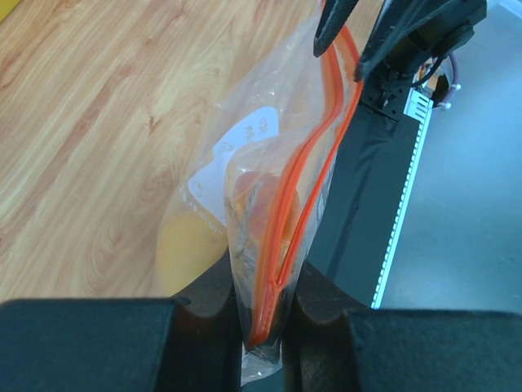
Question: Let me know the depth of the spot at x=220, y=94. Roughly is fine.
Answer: 0.40 metres.

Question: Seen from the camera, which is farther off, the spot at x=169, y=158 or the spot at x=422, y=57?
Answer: The spot at x=422, y=57.

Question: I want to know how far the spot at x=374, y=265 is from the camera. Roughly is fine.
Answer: 0.40 metres.

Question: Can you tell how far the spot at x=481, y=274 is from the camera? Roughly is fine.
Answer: 0.44 metres.

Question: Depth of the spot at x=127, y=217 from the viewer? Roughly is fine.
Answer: 0.34 metres.

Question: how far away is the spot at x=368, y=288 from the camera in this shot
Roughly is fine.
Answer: 0.39 metres.

